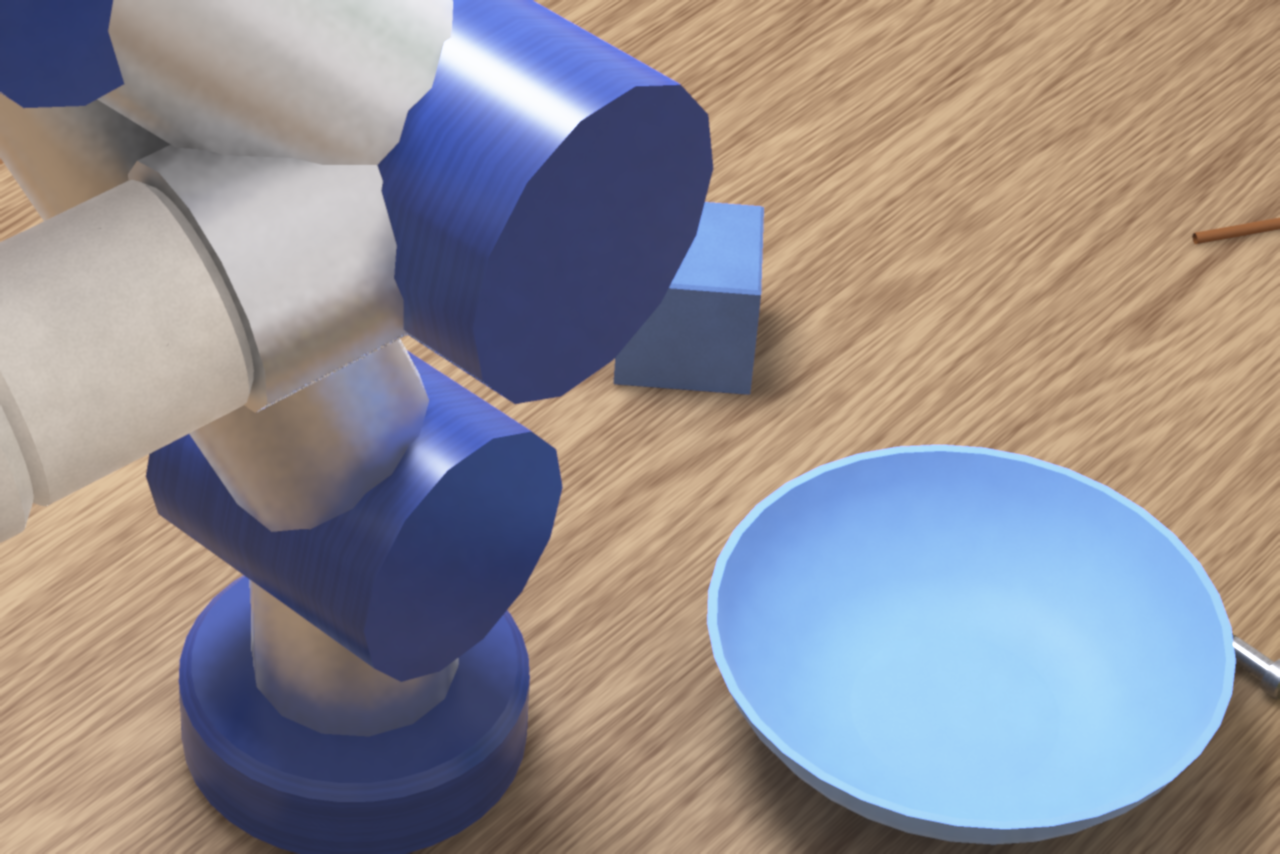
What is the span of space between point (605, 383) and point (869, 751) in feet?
0.640

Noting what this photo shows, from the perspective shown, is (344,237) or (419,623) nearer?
(344,237)

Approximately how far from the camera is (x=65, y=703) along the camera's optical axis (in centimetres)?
103.7

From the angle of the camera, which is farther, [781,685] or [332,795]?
[781,685]

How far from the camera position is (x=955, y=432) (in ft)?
3.796

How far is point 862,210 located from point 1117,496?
0.710 ft

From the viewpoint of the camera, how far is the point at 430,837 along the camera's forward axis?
99.5 cm

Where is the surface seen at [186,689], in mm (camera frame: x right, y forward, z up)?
(-140, 1000, -81)

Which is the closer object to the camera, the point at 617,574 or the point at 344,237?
the point at 344,237

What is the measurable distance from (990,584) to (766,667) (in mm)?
91

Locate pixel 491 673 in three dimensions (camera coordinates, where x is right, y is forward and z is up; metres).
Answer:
(-0.046, 1.010, -0.077)

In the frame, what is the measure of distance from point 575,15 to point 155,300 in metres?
0.638

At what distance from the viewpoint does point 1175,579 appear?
105.7cm

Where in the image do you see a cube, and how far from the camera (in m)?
(705, 311), 1.138 m

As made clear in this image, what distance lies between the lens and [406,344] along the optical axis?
1.174 meters

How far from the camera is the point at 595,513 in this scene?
1116 millimetres

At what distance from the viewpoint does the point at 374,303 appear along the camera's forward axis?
73.5cm

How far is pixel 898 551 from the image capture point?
108.7 cm
